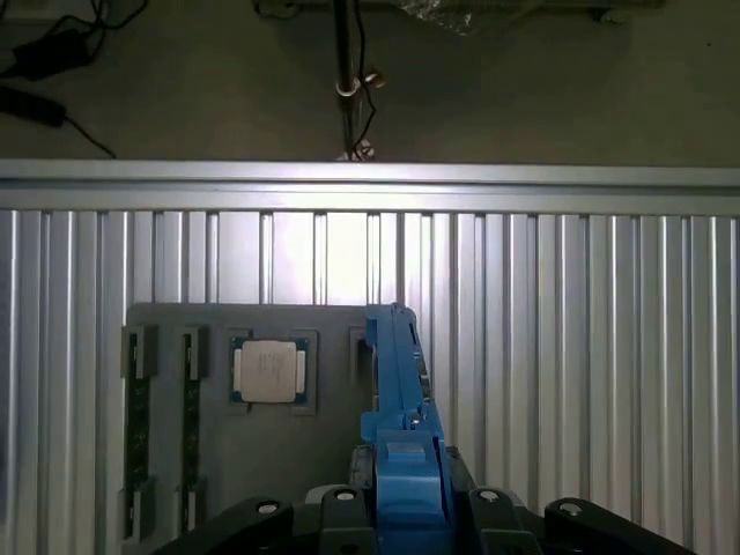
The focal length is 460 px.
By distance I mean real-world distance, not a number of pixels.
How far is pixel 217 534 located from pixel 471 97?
4.097ft

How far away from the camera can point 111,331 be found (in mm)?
326

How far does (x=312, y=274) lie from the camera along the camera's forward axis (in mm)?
334

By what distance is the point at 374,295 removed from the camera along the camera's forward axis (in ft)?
1.100

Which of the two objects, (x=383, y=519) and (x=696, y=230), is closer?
(x=383, y=519)

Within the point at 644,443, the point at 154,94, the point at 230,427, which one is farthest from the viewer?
the point at 154,94

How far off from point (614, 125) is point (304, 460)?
124.5 centimetres

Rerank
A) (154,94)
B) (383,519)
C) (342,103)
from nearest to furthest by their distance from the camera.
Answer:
(383,519)
(342,103)
(154,94)

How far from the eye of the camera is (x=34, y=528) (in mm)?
320

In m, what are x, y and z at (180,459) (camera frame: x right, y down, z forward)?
(-0.121, 0.114, 0.292)

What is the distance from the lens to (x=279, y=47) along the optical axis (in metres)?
1.181

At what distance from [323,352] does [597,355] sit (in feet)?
0.672

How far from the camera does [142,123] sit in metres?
1.159

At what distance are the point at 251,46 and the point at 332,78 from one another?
0.227m

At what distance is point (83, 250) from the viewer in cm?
32.8

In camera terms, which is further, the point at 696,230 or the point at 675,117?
the point at 675,117

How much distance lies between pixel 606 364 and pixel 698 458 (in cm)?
10.1

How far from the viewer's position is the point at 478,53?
1.185 meters

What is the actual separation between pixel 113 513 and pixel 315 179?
0.281 meters

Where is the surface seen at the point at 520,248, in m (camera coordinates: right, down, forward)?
(0.114, -0.026, 0.341)

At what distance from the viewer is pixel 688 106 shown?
1.208 metres

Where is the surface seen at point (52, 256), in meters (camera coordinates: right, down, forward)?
(-0.230, -0.019, 0.327)

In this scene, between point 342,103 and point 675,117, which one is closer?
point 342,103
